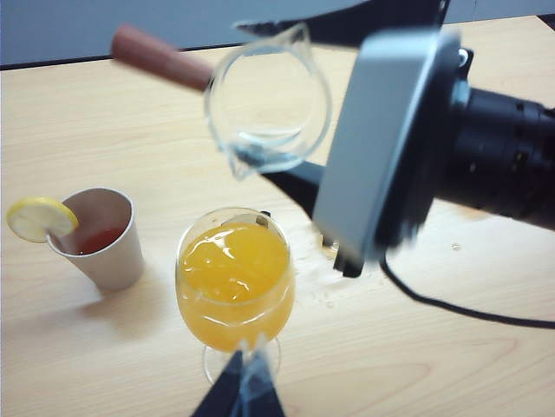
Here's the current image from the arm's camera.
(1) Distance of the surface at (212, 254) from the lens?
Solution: 23.8 cm.
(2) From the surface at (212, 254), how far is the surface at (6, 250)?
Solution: 33.1 cm.
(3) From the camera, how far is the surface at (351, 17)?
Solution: 17.3 cm.
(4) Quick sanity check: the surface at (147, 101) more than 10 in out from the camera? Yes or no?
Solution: Yes.
